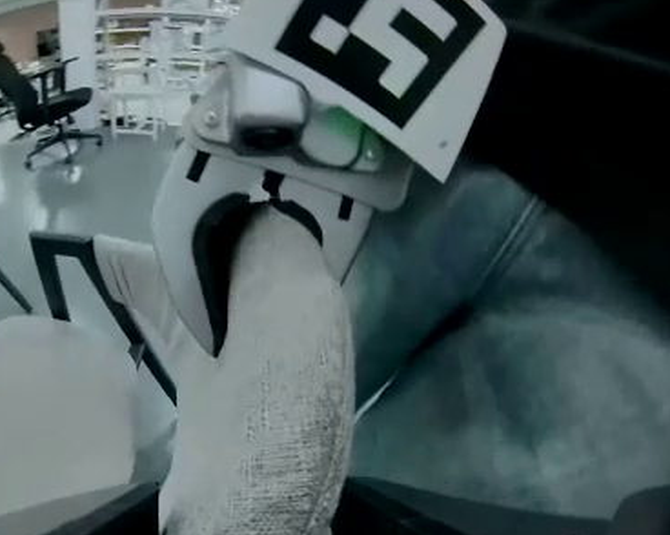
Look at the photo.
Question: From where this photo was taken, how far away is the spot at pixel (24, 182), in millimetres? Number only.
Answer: 1114

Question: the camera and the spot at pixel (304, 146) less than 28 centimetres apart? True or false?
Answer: True.

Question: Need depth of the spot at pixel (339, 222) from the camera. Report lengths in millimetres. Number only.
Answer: 161

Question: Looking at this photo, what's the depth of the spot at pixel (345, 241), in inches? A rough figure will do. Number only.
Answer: 6

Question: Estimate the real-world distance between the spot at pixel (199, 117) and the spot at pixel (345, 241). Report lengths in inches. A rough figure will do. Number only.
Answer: 4

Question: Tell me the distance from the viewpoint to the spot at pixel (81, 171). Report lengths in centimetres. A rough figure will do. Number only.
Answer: 135

